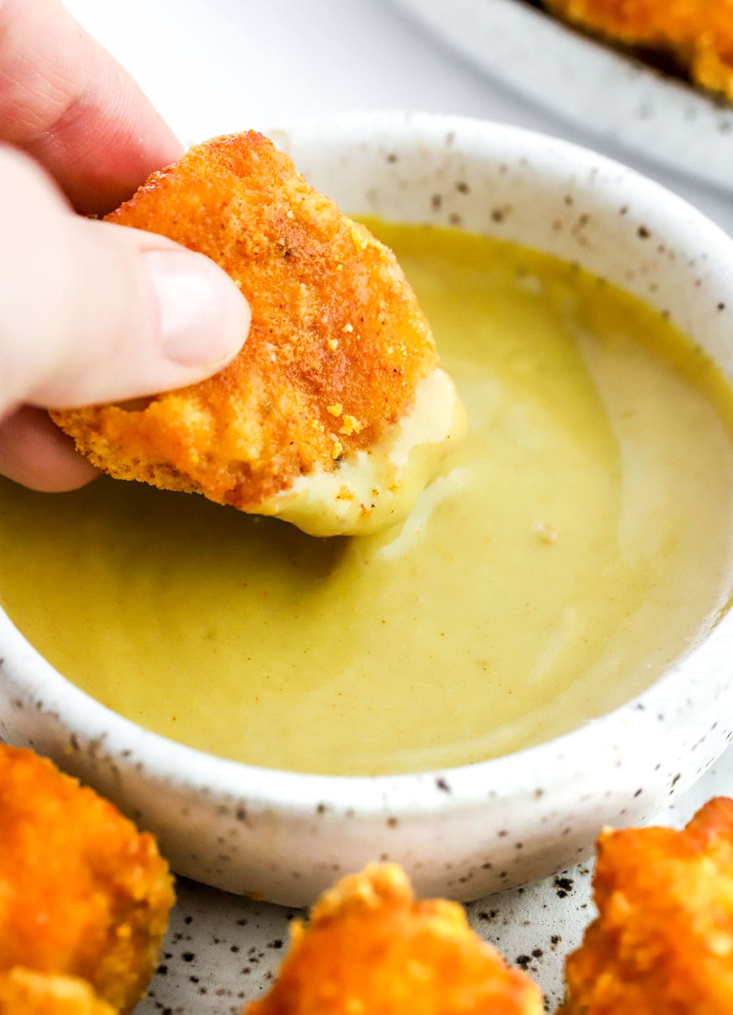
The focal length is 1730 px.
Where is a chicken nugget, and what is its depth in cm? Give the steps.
Location: (295, 366)
Opposite edges: (216, 140), (341, 530)
Apparent size = √((341 − 216)² + (530 − 140)²) = 410 px
Actual size ≈ 4.8 cm
Depth = focal length × actual size / apparent size = 1730 × 4.8 / 410 = 20.3 cm
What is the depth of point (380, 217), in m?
0.252
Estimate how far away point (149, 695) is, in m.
0.202
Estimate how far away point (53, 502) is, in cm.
21.9
